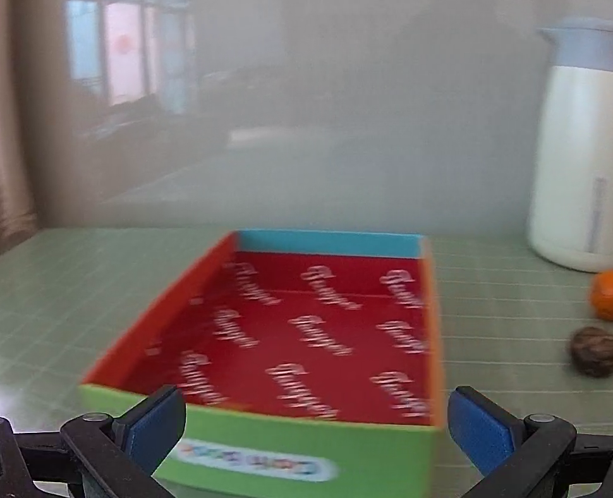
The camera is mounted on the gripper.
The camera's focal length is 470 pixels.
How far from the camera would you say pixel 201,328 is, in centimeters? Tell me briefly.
About 34.2 centimetres from the camera.
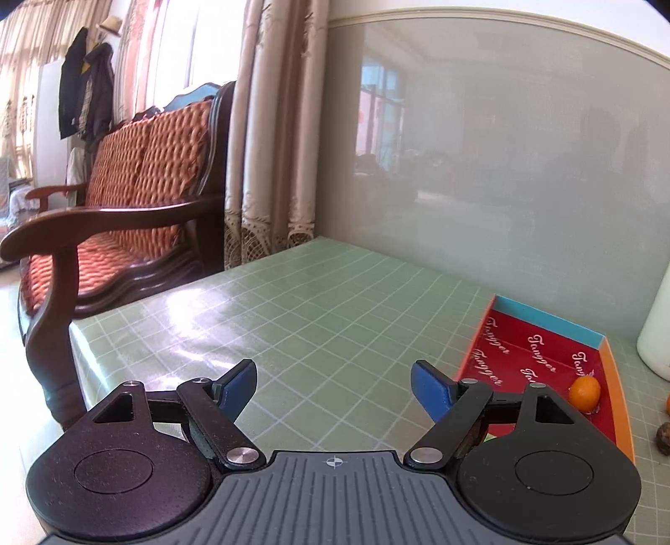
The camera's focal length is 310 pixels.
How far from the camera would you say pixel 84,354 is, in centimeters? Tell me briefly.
About 25.2 centimetres from the camera.
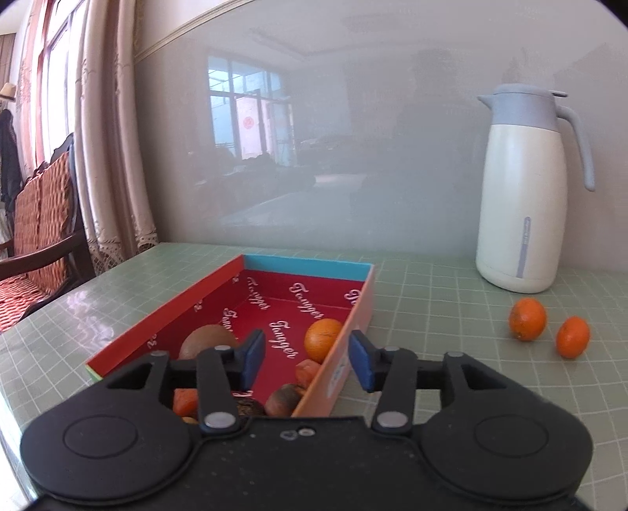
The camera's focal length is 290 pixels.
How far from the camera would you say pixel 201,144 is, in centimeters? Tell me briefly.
About 57.4 centimetres from the camera.
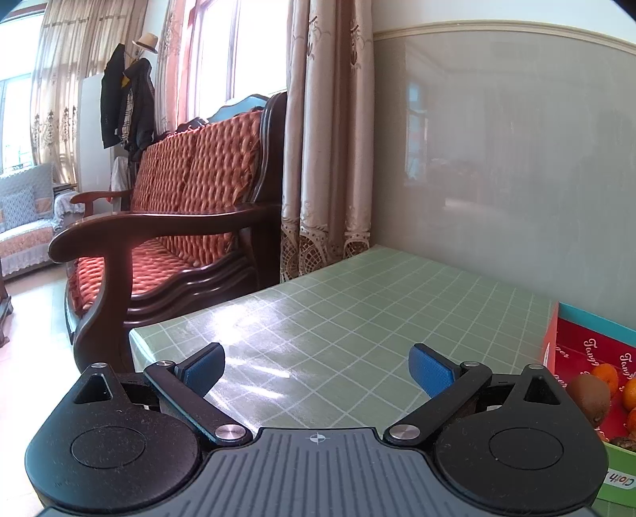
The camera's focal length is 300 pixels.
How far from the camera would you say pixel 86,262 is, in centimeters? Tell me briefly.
About 78.5 centimetres from the camera.
